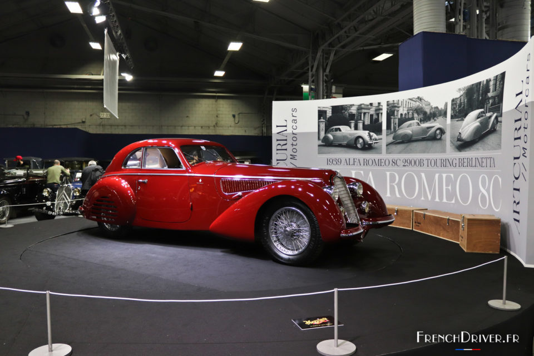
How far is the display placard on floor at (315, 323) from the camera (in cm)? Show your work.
Edge pixels: (293, 322), (334, 318)
Actual size ≈ 28.1 cm
Apparent size = sqrt((334 - 293)^2 + (322 - 318)^2) = 41 px
Focal length ≈ 380 px
Depth = focal length * actual size / apparent size = 380 * 28.1 / 41 = 260.4 cm
